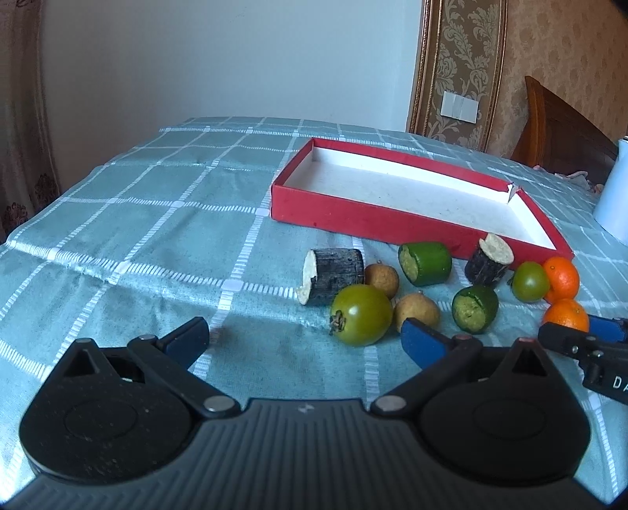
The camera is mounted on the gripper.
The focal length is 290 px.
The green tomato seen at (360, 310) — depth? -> Approx. 144 millimetres
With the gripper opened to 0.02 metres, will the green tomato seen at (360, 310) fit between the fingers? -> No
